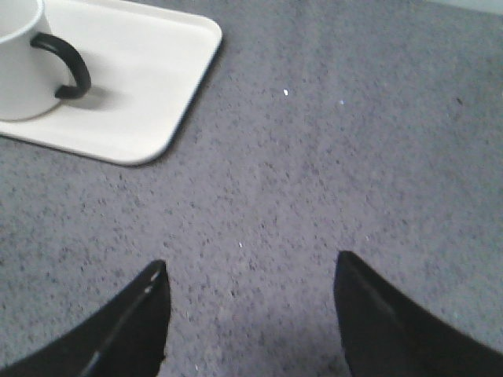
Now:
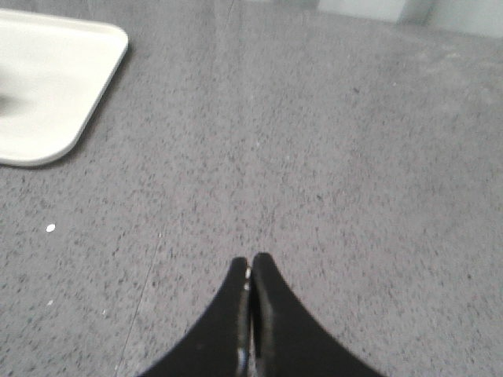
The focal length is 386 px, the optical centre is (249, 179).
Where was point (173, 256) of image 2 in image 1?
[252, 268]
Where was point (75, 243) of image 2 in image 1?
[164, 244]
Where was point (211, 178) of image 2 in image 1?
[293, 191]
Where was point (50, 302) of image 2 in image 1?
hidden
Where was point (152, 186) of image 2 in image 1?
[235, 194]
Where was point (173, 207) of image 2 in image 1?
[254, 218]
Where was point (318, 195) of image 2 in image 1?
[404, 220]
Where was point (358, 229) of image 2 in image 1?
[445, 264]
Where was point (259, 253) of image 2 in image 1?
[336, 277]
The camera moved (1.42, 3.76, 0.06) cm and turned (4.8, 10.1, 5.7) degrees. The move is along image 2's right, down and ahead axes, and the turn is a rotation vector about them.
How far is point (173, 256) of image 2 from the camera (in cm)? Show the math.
In image 1: (252, 268)
Lens distortion: small
Without the rotation = (252, 268) rotated by (-4.8, -10.1, -5.7) degrees = (194, 307)
Shift in y = 307 − 256 = 51 px
Pixels from centre = 307 − 179 = 128 px
Depth = (focal length × move down − pixels from centre × move ahead) ÷ shift = (386 × 3.76 − 128 × 0.06) ÷ 51 = (1451.36 − 7.68) ÷ 51 = 1443.68 ÷ 51 = 28.3 cm
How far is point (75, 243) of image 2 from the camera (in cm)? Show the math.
In image 1: (164, 244)
Lens distortion: small
Without the rotation = (164, 244) rotated by (-4.8, -10.1, -5.7) degrees = (96, 295)
Shift in y = 295 − 243 = 52 px
Pixels from centre = 295 − 179 = 116 px
Depth = (focal length × move down − pixels from centre × move ahead) ÷ shift = (386 × 3.76 − 116 × 0.06) ÷ 52 = (1451.36 − 6.96) ÷ 52 = 1444.4 ÷ 52 = 27.8 cm
